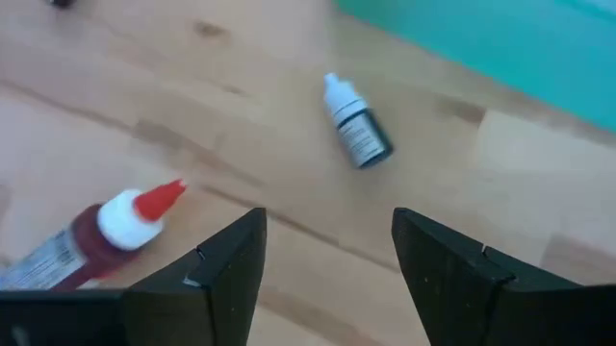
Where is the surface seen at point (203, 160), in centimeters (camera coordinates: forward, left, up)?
(17.4, 5.8, 0.6)

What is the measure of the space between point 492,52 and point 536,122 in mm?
39

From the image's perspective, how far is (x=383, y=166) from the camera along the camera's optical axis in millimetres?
155

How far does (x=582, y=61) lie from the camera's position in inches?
5.53

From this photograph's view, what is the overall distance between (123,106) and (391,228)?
0.17 meters

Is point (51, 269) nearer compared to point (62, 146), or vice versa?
point (51, 269)

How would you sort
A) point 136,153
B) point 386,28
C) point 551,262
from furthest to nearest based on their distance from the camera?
point 136,153 → point 386,28 → point 551,262

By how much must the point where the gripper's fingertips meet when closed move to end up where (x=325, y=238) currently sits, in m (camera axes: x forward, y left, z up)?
(0.048, 0.001, -0.015)

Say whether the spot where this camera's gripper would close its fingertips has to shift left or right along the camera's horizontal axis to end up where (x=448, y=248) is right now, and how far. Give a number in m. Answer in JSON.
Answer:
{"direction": "right", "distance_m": 0.024}

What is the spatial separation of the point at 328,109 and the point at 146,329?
0.14m

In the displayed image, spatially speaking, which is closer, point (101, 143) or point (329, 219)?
point (329, 219)

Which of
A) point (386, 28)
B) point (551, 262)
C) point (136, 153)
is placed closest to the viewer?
point (551, 262)

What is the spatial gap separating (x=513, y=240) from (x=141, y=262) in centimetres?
19.3

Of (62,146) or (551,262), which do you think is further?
(62,146)

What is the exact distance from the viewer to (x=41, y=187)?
0.19 m

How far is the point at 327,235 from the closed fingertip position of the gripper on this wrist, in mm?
50

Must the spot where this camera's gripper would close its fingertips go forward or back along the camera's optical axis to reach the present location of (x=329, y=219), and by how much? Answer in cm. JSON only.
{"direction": "forward", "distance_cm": 4.9}

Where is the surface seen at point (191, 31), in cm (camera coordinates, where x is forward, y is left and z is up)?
(18.2, 6.8, 8.3)

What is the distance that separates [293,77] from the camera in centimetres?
16.8

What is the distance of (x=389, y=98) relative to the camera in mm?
157

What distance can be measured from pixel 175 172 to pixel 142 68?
0.07 m

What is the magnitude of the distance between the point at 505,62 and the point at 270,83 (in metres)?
0.12

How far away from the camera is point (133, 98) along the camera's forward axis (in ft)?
0.61

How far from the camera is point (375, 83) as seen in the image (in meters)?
0.16

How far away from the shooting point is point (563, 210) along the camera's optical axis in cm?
13.8

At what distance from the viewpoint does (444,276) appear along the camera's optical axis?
0.08 metres

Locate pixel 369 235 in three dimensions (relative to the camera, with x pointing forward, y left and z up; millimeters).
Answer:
(154, -30, -31)
